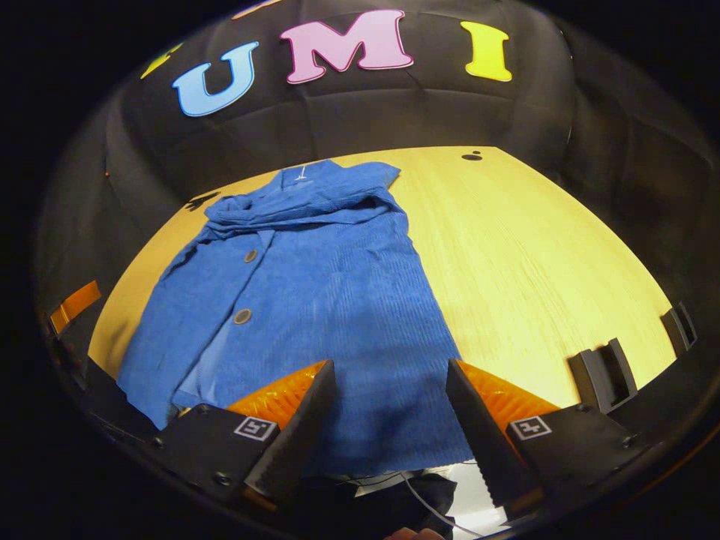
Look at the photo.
(1) Find the distance between the collar located at (314,172) and the camera.
Solution: ~532 millimeters
(2) Tell me whether pixel (333,138) is closer to the camera than pixel (385,285). (Y/N)
Solution: N
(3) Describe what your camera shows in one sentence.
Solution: A blue corduroy garment with its sleeve folded across it lies on a light wooden table in front of your gripper, with large colourful letters on a dark backdrop behind it.
(4) Camera distance of pixel (385,133)?
Solution: ~602 millimeters
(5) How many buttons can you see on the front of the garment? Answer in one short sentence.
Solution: You can see two buttons.
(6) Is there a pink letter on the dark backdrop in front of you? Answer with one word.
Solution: Yes
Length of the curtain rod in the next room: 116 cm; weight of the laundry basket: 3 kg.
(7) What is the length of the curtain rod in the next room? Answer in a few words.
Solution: 116 cm
